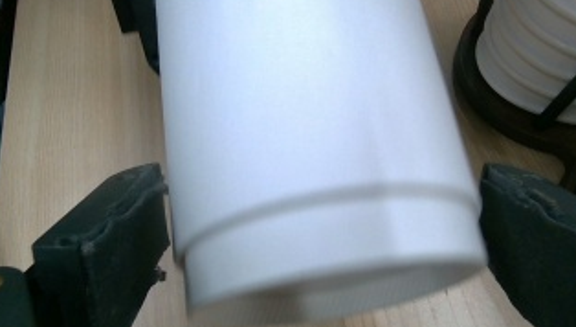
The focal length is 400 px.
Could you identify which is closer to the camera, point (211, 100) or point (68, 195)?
point (211, 100)

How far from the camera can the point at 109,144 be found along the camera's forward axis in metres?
0.24

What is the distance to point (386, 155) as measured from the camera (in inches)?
3.18

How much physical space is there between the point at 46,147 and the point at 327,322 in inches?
7.58

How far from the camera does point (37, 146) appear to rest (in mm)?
242

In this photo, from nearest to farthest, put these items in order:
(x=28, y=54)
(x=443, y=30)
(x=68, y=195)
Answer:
1. (x=68, y=195)
2. (x=443, y=30)
3. (x=28, y=54)

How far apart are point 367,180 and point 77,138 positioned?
0.22m

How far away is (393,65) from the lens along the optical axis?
0.286ft

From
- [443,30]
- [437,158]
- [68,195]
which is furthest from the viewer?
[443,30]

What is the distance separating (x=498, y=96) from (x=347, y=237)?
0.17 meters

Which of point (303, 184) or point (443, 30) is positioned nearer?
point (303, 184)

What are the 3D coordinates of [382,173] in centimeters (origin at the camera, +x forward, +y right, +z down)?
(8.0, 1.9, 0.2)

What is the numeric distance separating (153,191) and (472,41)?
0.663ft

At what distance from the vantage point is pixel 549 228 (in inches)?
2.75

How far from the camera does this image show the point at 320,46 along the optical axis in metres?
0.08

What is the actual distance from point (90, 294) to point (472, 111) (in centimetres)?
20.8

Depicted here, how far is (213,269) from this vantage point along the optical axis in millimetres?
83

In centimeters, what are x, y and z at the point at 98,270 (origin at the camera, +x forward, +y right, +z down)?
(6.5, -3.1, 1.8)

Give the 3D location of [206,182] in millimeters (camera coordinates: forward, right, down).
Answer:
(86, -18, 4)

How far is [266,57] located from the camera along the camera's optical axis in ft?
0.28

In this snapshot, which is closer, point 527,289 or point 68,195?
point 527,289

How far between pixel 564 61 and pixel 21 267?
0.900 ft

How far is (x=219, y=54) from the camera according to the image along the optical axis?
0.09 meters
